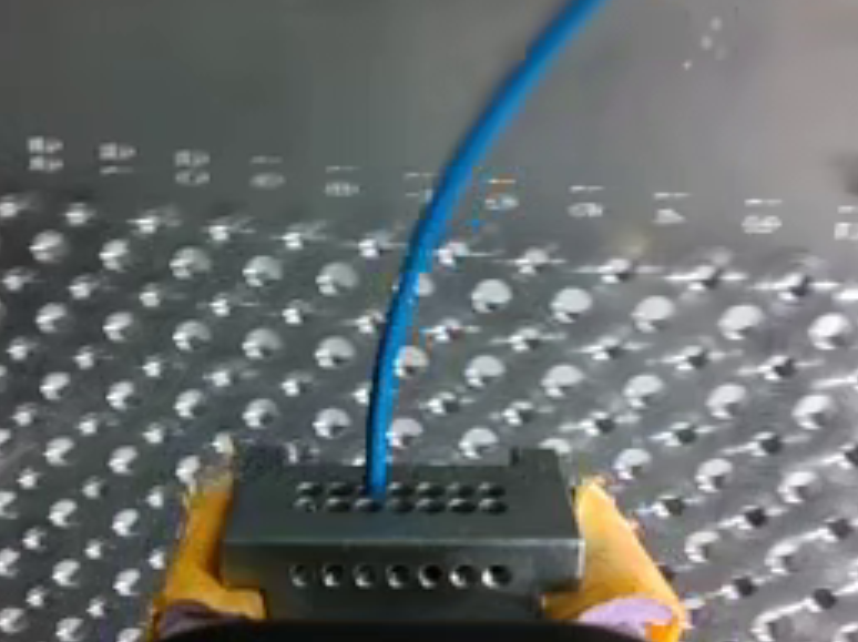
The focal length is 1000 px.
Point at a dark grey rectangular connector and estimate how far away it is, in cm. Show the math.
Location: (450, 550)
Edges: (224, 533), (576, 533)
Apparent span = 576 - 224 = 352 px
Actual span ≈ 4.0 cm
Depth = focal length * actual span / apparent span = 1000 * 4.0 / 352 = 11.4 cm
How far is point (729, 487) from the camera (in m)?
0.255
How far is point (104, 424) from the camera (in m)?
0.287
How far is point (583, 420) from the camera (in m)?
0.257
